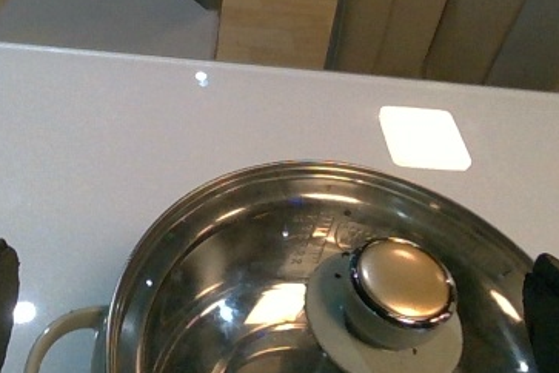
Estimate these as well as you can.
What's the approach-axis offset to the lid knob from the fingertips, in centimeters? 10.3 cm
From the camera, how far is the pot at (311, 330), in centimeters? 25.8 cm
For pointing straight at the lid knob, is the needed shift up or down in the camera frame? down
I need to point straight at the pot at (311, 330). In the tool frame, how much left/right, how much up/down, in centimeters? right by 3.3 cm, then down by 12.9 cm
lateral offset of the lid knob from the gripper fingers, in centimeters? right by 6.8 cm
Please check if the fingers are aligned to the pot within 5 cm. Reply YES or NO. NO
